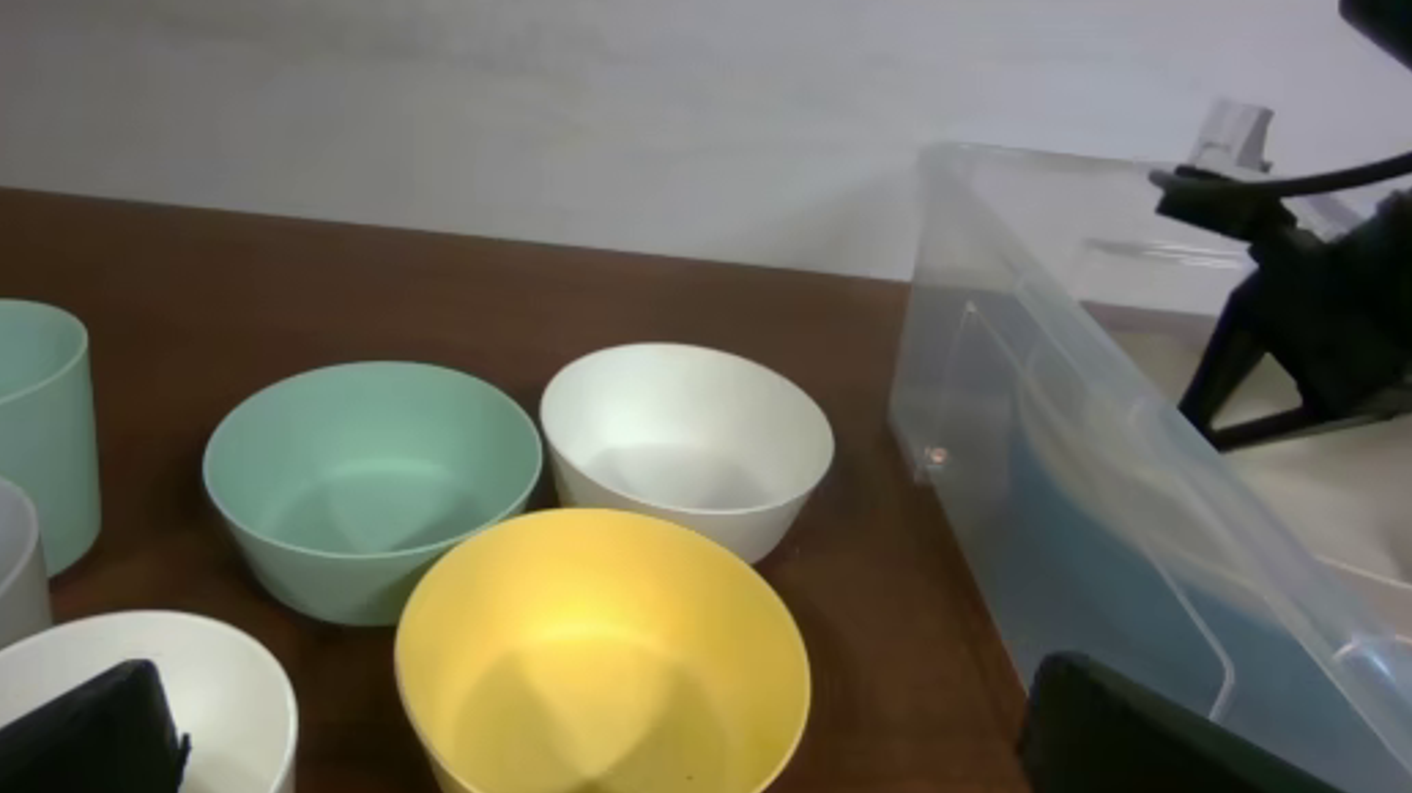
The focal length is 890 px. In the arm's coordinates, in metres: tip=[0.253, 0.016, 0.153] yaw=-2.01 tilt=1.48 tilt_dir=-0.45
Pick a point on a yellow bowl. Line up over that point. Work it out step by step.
Yellow bowl: at (597, 643)
Going straight down, the gripper lands: below the picture
Error right in the picture ≈ 0.011 m
Error up in the picture ≈ 0.153 m
Picture right, in the arm's axes = (cos(yaw), sin(yaw)) = (cos(-2.01), sin(-2.01)) = (-0.425, -0.905)
Picture up, in the arm's axes = (-sin(yaw), cos(yaw)) = (0.905, -0.425)
Move = error right × picture right + error up × picture up = 0.011 × (-0.425, -0.905) + 0.153 × (0.905, -0.425) = (0.134, -0.075) m
Target = tip + move = (0.253, 0.016) + (0.134, -0.075) = (0.387, -0.059) m
Distance to move = √(0.134² + (-0.075)²) = 0.154 m
Lined up to begin with (within 0.02 m)? 0.154 ≥ 0.02, so no
